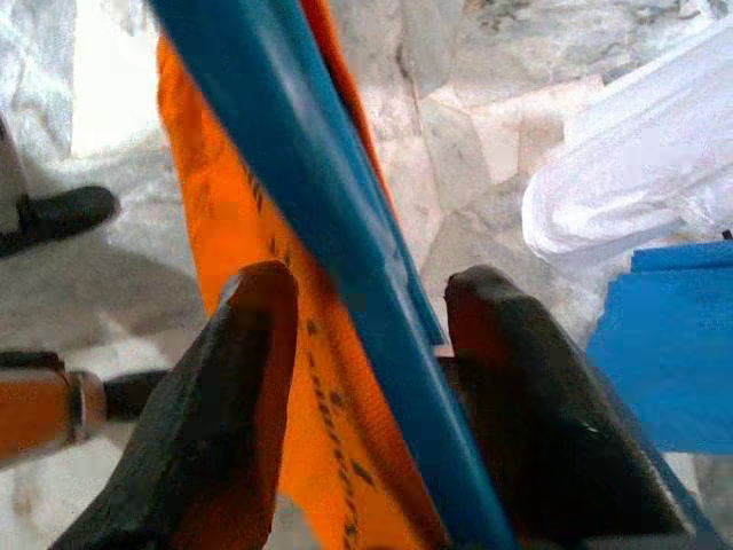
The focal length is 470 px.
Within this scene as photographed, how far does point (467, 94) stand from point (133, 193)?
66.3 cm

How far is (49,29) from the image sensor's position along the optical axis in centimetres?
75.7

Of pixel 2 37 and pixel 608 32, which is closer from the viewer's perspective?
pixel 2 37

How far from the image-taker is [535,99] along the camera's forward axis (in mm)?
991

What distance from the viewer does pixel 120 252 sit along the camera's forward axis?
0.70m

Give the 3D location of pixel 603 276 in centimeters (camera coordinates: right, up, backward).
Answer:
(47.0, -1.3, -91.6)

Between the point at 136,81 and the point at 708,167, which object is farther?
the point at 136,81

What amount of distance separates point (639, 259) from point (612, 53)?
570 millimetres

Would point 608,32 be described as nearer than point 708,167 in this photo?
No

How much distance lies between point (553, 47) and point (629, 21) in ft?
0.85

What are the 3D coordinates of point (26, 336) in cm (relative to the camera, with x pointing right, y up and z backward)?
(-48.4, -9.4, -65.5)

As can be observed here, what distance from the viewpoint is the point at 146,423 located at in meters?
0.06

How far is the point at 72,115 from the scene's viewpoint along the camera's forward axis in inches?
28.88

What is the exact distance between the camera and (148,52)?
0.79 meters

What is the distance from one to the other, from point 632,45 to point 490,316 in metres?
1.33

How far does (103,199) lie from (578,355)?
77.0 centimetres

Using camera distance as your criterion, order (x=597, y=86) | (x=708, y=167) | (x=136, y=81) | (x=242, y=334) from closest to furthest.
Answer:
(x=242, y=334) → (x=708, y=167) → (x=136, y=81) → (x=597, y=86)

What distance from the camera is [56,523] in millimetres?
626

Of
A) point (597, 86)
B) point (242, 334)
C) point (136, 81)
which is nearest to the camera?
point (242, 334)

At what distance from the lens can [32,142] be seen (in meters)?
0.71

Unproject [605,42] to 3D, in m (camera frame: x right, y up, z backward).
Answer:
(0.566, 0.539, -1.089)

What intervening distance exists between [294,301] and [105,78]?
854 millimetres

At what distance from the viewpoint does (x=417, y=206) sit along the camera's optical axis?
0.85 metres
